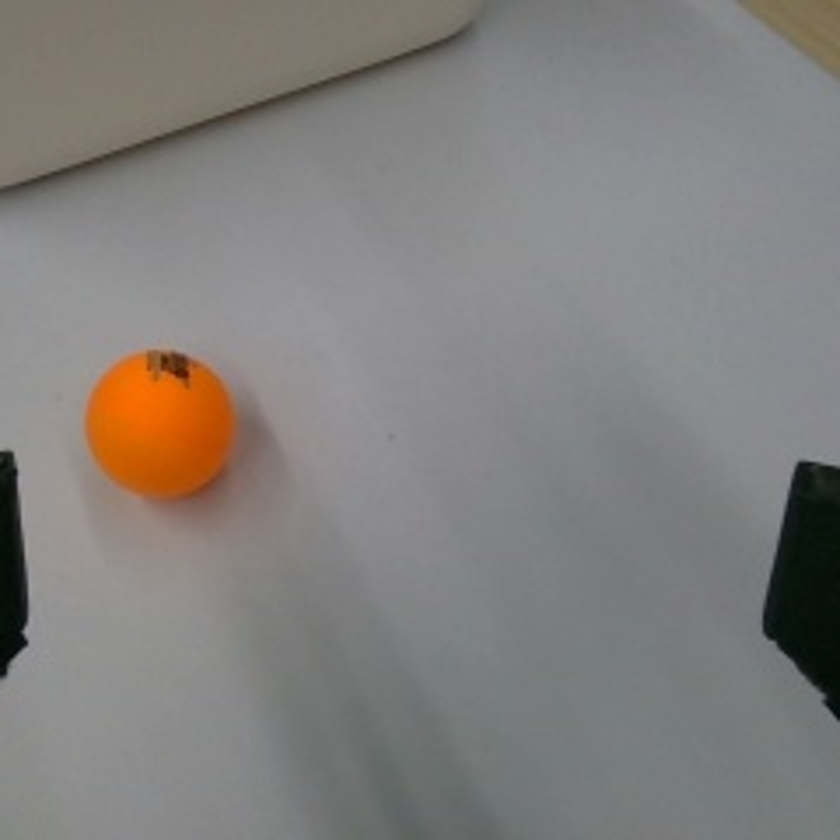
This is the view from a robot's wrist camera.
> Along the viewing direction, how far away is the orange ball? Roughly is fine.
About 193mm.
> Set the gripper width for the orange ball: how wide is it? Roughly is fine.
About 37mm.
